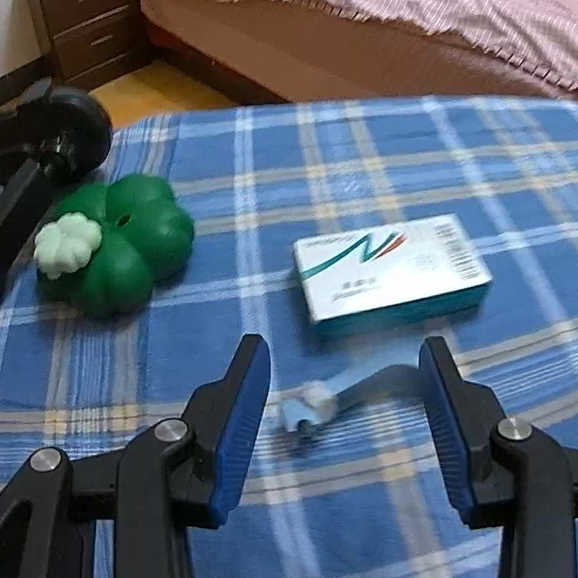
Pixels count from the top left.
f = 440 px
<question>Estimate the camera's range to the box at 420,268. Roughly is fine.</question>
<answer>Around 0.21 m.</answer>
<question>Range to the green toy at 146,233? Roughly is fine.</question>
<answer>Around 0.21 m.</answer>
